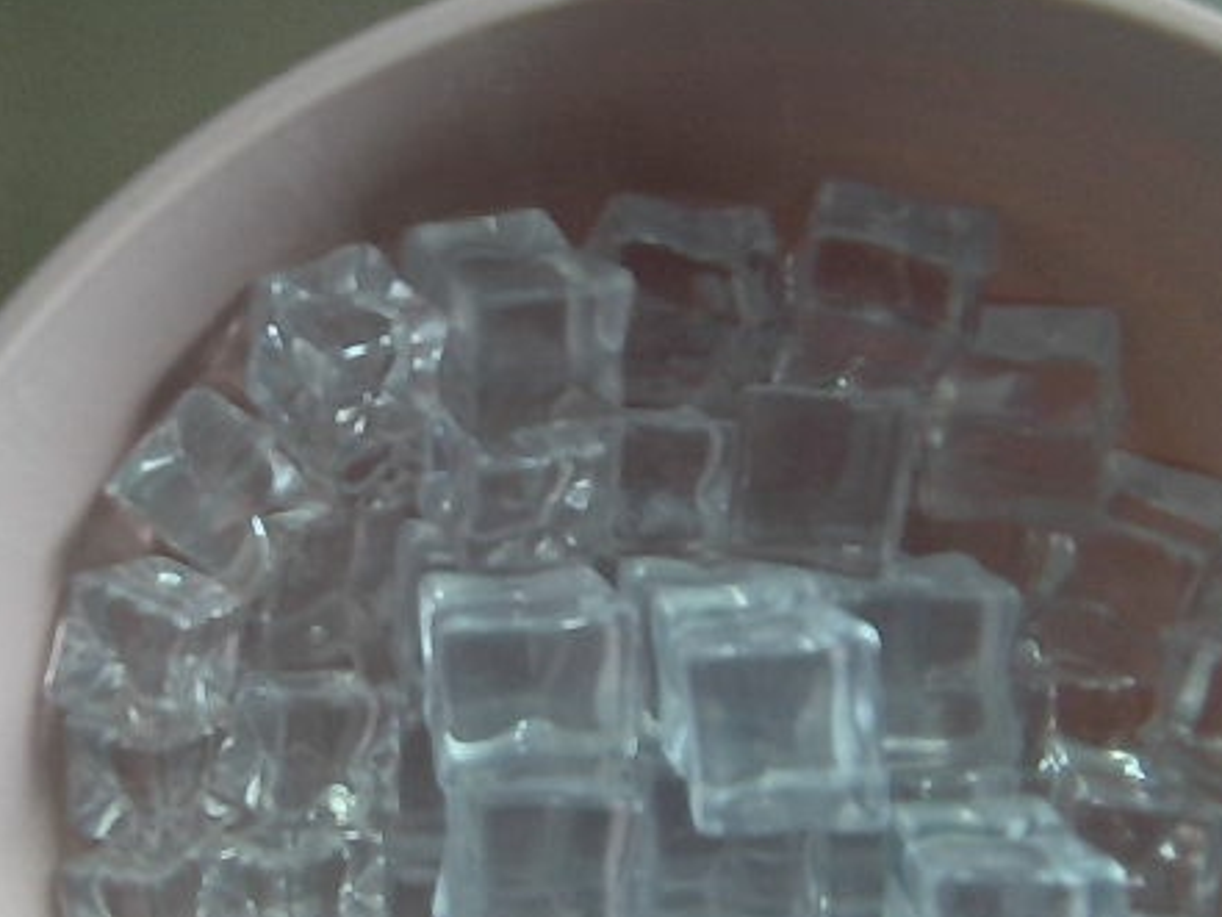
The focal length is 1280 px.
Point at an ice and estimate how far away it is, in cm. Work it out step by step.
Location: (824, 458)
Edge pixels: (814, 563), (830, 392)
Apparent size = sqrt((830 - 814)^2 + (563 - 392)^2) = 172 px
Real size ≈ 2.2 cm
Distance = focal length * real size / apparent size = 1280 * 2.2 / 172 = 16.4 cm
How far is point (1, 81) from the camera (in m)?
0.21
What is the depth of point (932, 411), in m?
0.17
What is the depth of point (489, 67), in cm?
12.5
